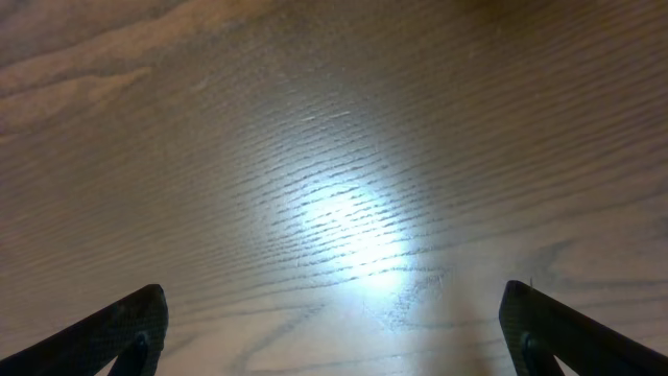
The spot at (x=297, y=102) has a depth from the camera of 18cm.
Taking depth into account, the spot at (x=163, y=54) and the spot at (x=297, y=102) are 8cm apart.
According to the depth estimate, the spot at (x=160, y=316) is 9cm from the camera.
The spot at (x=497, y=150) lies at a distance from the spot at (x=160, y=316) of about 17cm.
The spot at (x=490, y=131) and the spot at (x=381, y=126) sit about 6cm from each other.
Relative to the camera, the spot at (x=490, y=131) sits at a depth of 18cm.
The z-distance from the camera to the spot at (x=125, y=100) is 19cm.
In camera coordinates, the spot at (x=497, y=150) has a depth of 18cm.
